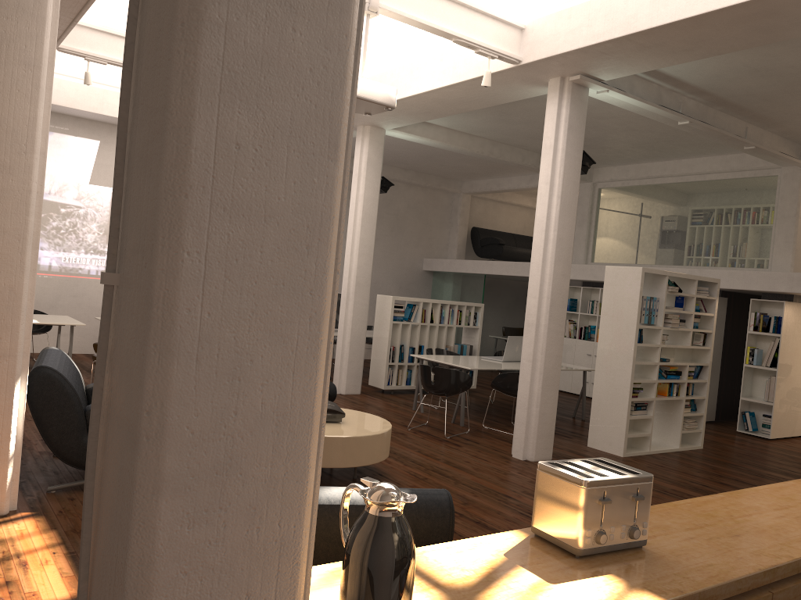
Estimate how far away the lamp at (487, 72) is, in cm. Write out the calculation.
Opposite edges: (487, 57), (487, 87)
Physical size ~ 36.6 cm
Size in pixels = 87 - 57 = 30 px
Focal length ~ 690 px
Depth = focal length * physical size / size in pixels = 690 * 36.6 / 30 = 841.8 cm
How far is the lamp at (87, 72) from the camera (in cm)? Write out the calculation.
Opposite edges: (87, 61), (87, 85)
Physical size ~ 35.6 cm
Size in pixels = 85 - 61 = 24 px
Depth = focal length * physical size / size in pixels = 690 * 35.6 / 24 = 1023.5 cm
